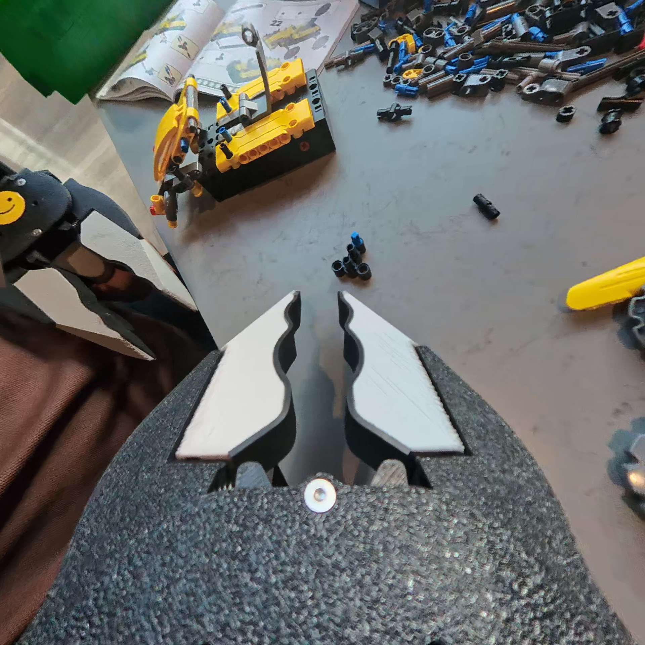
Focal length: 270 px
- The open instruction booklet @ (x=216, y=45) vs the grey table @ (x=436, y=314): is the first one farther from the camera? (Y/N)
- Y.
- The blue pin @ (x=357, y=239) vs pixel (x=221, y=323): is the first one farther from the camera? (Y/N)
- N.
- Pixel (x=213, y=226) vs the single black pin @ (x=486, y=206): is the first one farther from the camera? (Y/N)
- Y.
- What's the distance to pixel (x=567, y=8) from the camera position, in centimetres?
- 15.2 cm.
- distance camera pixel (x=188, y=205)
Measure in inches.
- 9.5 in.
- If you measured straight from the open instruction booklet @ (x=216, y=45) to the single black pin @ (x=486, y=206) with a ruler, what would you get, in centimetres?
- 33.5 cm.
